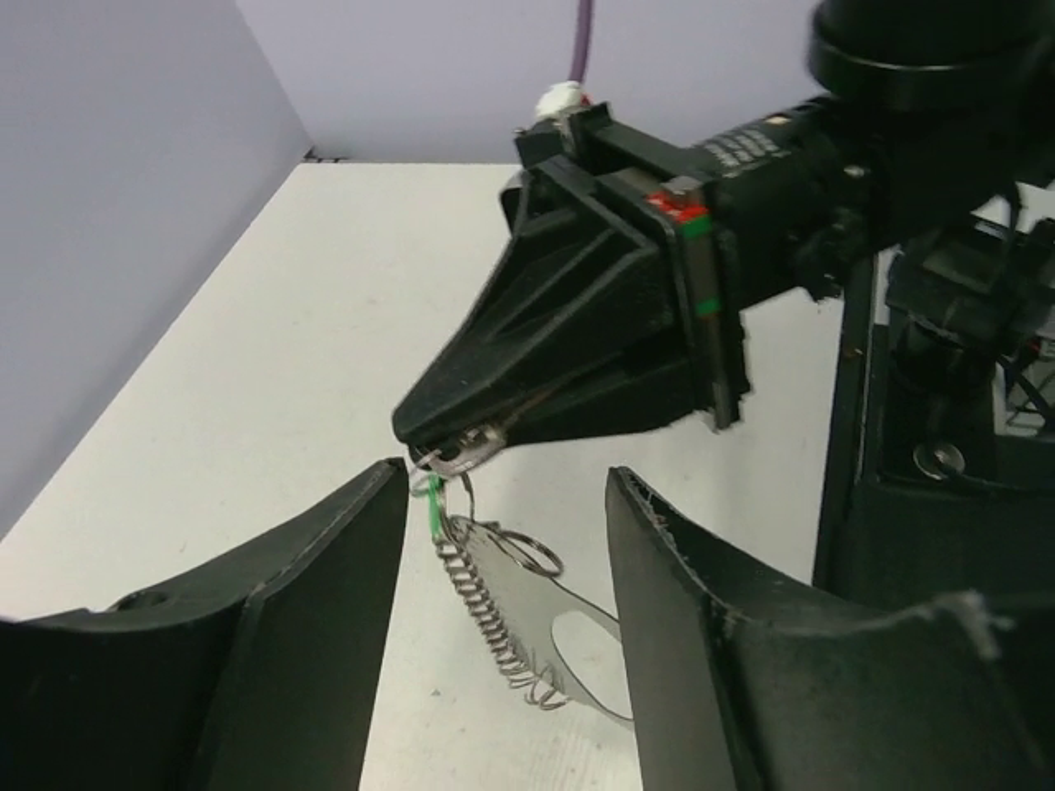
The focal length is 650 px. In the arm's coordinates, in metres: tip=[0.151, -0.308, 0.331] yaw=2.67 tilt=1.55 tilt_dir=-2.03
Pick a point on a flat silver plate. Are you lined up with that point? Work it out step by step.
Flat silver plate: at (581, 651)
Spot straight below the gripper: (633, 744)
Offset right in the image ~ -0.030 m
Offset up in the image ~ 0.057 m
Image right, in the arm's axes = (cos(yaw), sin(yaw)) = (cos(2.67), sin(2.67)) = (-0.891, 0.454)
Image up, in the arm's axes = (-sin(yaw), cos(yaw)) = (-0.454, -0.891)
Move = offset right * image right + offset up * image up = -0.030 * (-0.891, 0.454) + 0.057 * (-0.454, -0.891) = (0.001, -0.064) m
Target = tip + move = (0.151, -0.308) + (0.001, -0.064) = (0.152, -0.372) m
Length of the move = sqrt(0.001**2 + (-0.064)**2) = 0.064 m
Lined up (within 0.02 m)? 0.064 >= 0.02, so no
